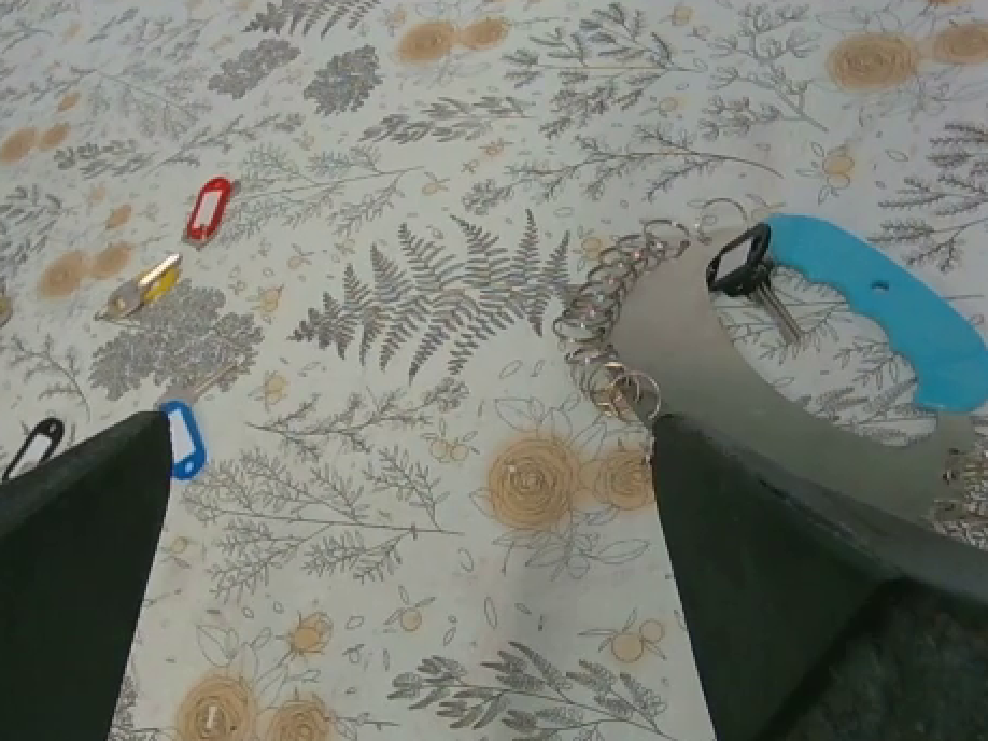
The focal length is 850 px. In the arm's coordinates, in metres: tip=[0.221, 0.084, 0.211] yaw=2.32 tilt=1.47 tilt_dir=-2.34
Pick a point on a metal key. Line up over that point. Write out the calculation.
Metal key: at (739, 272)
Spot straight below the gripper: (634, 665)
Gap right in the picture ~ 0.068 m
Gap up in the picture ~ 0.154 m
Picture right, in the arm's axes = (cos(yaw), sin(yaw)) = (cos(2.32), sin(2.32)) = (-0.681, 0.732)
Picture up, in the arm's axes = (-sin(yaw), cos(yaw)) = (-0.732, -0.681)
Move = gap right * picture right + gap up * picture up = 0.068 * (-0.681, 0.732) + 0.154 * (-0.732, -0.681) = (-0.159, -0.055) m
New position = tip + move = (0.221, 0.084) + (-0.159, -0.055) = (0.062, 0.029) m
Length of the move = sqrt((-0.159)**2 + (-0.055)**2) = 0.168 m
Lined up already (within 0.02 m)? 0.168 >= 0.02, so no
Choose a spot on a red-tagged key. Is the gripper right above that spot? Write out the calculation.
Red-tagged key: at (218, 192)
Spot straight below the gripper: (634, 665)
Gap right in the picture ~ -0.223 m
Gap up in the picture ~ 0.303 m
Picture right, in the arm's axes = (cos(yaw), sin(yaw)) = (cos(2.32), sin(2.32)) = (-0.681, 0.732)
Picture up, in the arm's axes = (-sin(yaw), cos(yaw)) = (-0.732, -0.681)
Move = gap right * picture right + gap up * picture up = -0.223 * (-0.681, 0.732) + 0.303 * (-0.732, -0.681) = (-0.070, -0.370) m
New position = tip + move = (0.221, 0.084) + (-0.070, -0.370) = (0.151, -0.286) m
Length of the move = sqrt((-0.070)**2 + (-0.370)**2) = 0.377 m
Lined up (within 0.02 m)? 0.377 >= 0.02, so no
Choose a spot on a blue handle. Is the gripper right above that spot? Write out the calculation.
Blue handle: at (950, 354)
Spot straight below the gripper: (634, 665)
Gap right in the picture ~ 0.135 m
Gap up in the picture ~ 0.103 m
Picture right, in the arm's axes = (cos(yaw), sin(yaw)) = (cos(2.32), sin(2.32)) = (-0.681, 0.732)
Picture up, in the arm's axes = (-sin(yaw), cos(yaw)) = (-0.732, -0.681)
Move = gap right * picture right + gap up * picture up = 0.135 * (-0.681, 0.732) + 0.103 * (-0.732, -0.681) = (-0.167, 0.029) m
New position = tip + move = (0.221, 0.084) + (-0.167, 0.029) = (0.054, 0.113) m
Length of the move = sqrt((-0.167)**2 + 0.029**2) = 0.169 m
Lined up (within 0.02 m)? 0.169 >= 0.02, so no
